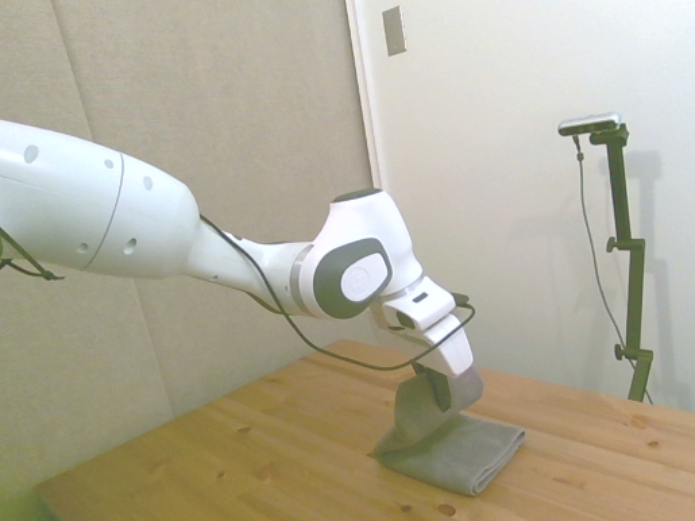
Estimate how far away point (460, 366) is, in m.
0.680
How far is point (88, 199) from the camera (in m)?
0.419
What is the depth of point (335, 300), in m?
0.603
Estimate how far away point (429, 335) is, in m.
0.666
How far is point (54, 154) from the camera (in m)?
0.409
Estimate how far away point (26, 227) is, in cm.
40.1
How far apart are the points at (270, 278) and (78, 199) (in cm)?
26.8
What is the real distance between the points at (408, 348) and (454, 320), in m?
0.114
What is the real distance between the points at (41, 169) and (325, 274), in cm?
27.6
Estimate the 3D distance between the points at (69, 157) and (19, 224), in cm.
6.3
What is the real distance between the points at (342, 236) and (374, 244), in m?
0.039
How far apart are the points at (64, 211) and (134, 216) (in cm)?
4.9
